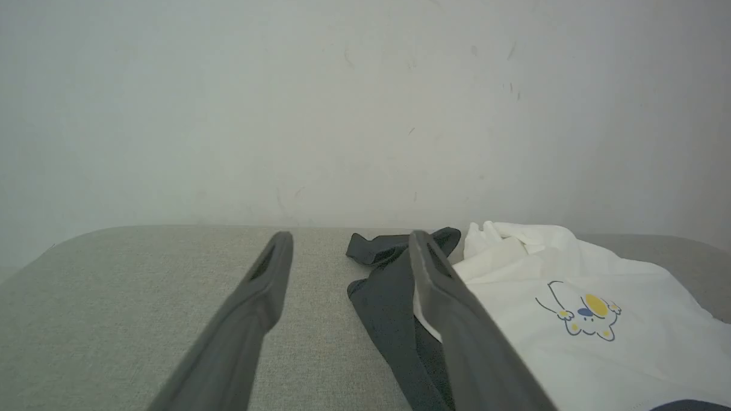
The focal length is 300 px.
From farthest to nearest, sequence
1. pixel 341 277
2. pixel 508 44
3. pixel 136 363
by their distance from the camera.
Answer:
pixel 508 44 → pixel 341 277 → pixel 136 363

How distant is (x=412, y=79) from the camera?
498 millimetres

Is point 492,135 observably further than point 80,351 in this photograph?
Yes

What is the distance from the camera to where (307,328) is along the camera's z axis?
260 mm

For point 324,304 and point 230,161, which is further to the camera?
point 230,161

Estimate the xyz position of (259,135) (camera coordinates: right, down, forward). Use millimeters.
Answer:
(-186, -123, 521)

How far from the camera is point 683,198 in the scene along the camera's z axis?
65.5 cm

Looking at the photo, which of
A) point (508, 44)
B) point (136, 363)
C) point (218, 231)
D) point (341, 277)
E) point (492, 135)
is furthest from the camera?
point (492, 135)

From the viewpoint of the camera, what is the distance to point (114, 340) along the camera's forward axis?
0.783 feet

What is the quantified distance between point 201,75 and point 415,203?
1.432 feet

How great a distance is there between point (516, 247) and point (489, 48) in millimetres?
324

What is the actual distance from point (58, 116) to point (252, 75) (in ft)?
1.123

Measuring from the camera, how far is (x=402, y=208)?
0.608m

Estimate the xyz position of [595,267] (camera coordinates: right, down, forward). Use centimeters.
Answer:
(30.0, 8.1, 37.5)

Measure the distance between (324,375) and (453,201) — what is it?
46.5cm

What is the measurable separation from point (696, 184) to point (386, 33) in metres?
0.778

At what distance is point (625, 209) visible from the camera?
0.653 metres

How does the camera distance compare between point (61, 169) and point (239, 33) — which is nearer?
point (239, 33)

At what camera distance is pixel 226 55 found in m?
0.461

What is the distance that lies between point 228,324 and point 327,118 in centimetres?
48.6

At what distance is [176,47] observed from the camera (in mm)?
451

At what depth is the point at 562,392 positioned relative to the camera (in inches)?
8.57

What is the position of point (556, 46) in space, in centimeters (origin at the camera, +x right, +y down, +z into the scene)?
(31.7, -26.5, 49.1)
